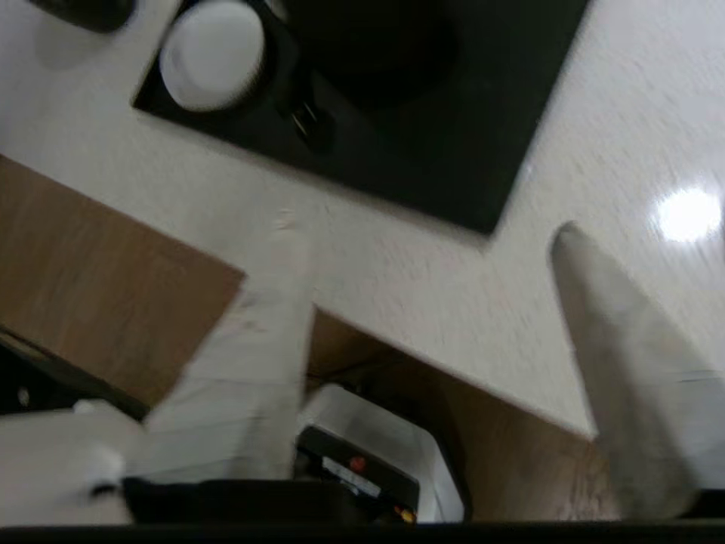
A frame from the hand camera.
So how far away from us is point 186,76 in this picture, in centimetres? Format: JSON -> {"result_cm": 44.2}
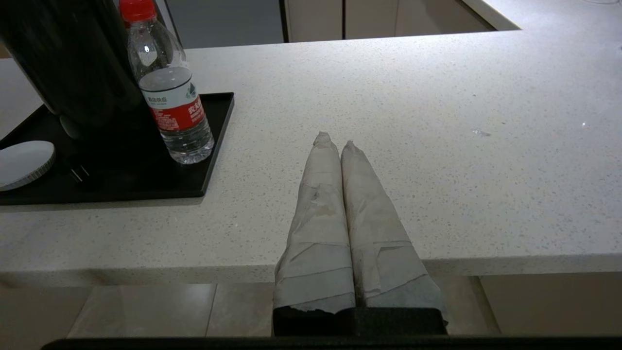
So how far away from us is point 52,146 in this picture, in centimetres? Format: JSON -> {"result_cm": 45.0}
